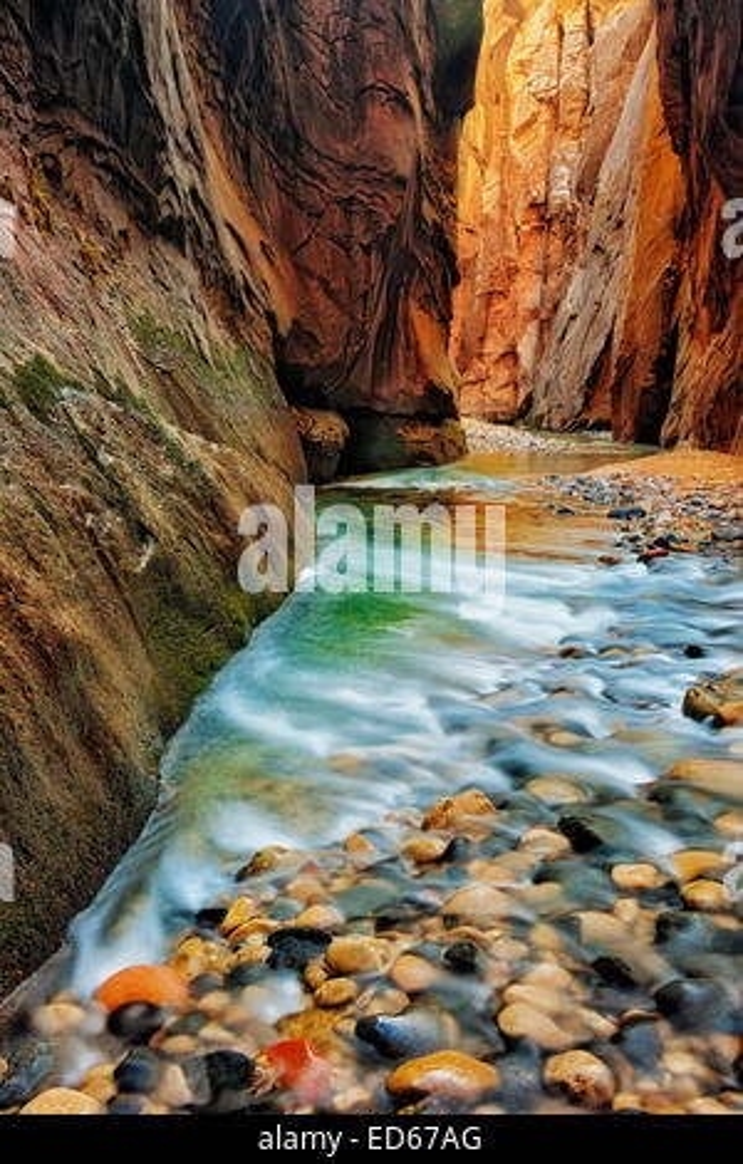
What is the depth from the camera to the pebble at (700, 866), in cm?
166.0
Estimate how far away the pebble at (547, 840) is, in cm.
180.1
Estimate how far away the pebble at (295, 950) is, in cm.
146.9
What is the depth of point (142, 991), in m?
1.369
